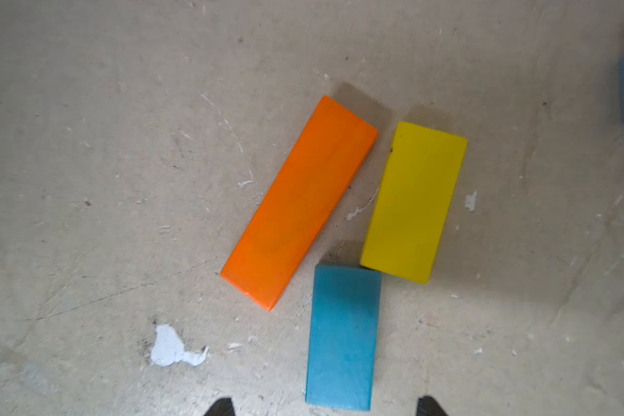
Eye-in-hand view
(1) Jaw opening for the yellow block at (x=424, y=162)?
Solution: 1 inch
(2) What's the grey-blue block at (x=346, y=288)'s width?
Solution: 1 inch
(3) depth of the yellow block at (x=424, y=162)
Solution: 5 inches
